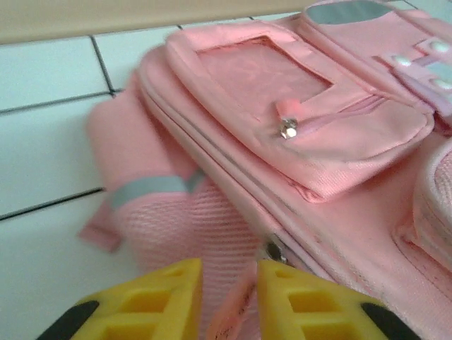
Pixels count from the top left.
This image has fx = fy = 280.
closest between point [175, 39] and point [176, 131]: Point [176, 131]
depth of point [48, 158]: 0.20 m
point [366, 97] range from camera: 0.18 m
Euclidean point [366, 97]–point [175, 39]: 0.13 m
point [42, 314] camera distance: 0.15 m
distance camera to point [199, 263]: 0.09 m
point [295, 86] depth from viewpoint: 0.19 m
